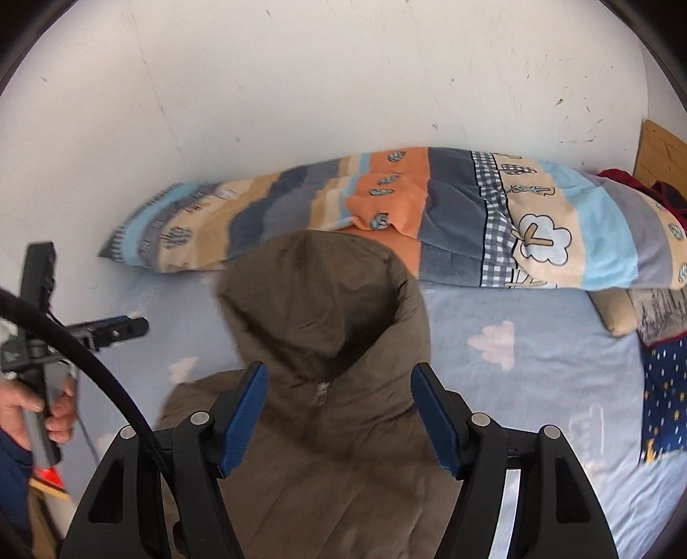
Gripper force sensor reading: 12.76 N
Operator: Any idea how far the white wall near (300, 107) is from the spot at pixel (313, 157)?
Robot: 19.5 cm
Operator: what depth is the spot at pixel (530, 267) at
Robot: 35.9 cm
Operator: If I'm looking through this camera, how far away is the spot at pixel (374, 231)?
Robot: 49.2 cm
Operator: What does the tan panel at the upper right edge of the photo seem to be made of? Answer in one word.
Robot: Wood
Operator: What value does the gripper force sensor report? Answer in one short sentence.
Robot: The gripper force sensor reports 12.76 N.
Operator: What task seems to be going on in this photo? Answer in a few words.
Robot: Handling or folding a brown jacket
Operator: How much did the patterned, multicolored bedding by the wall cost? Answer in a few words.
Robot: Can't tell from the photo
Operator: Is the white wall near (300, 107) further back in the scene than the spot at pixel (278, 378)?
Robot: yes
